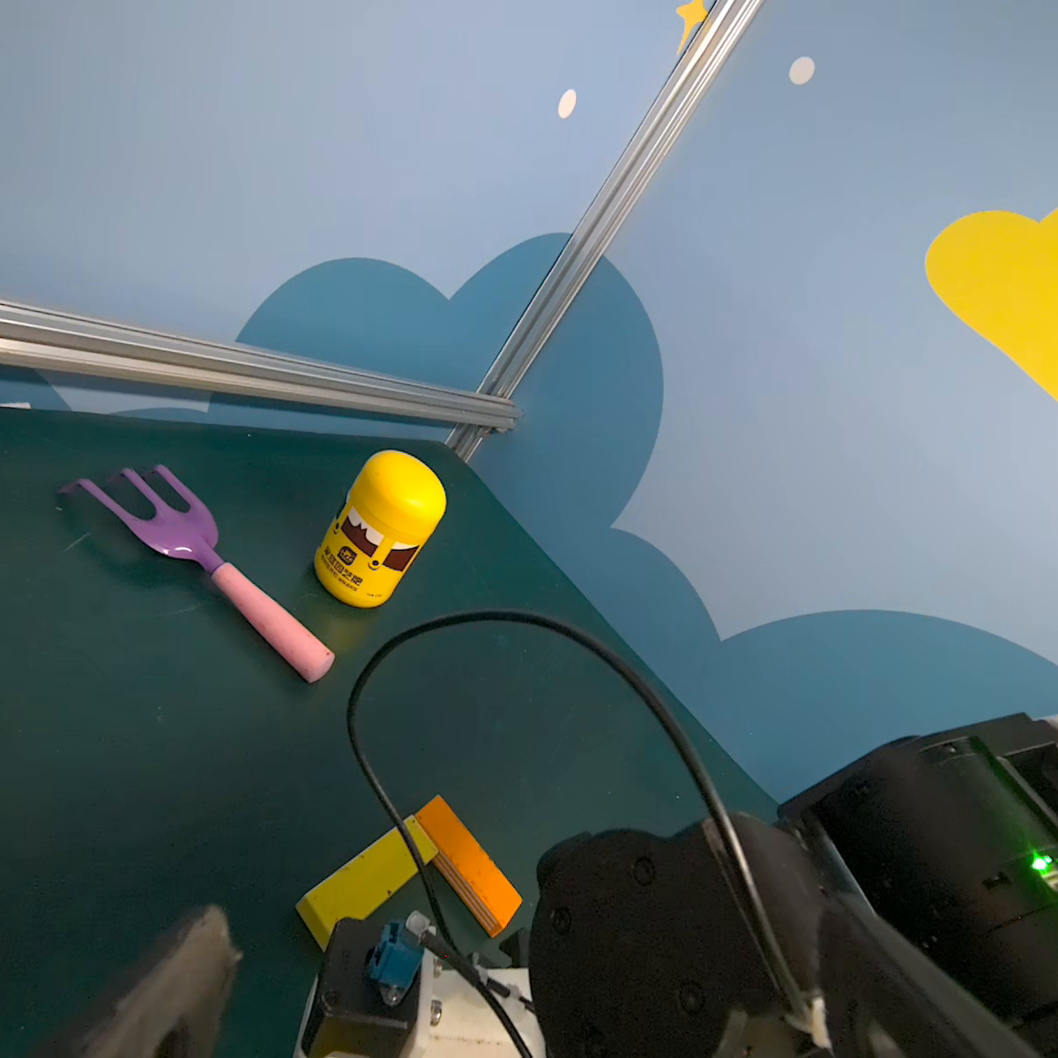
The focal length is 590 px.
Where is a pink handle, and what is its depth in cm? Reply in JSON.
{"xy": [278, 626], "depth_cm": 40.0}
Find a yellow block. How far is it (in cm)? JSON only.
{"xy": [360, 887], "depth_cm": 32.4}
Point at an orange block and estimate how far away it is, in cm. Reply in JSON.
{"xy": [472, 872], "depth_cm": 37.4}
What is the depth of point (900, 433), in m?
0.627
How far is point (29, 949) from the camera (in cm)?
23.9
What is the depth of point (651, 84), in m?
0.649
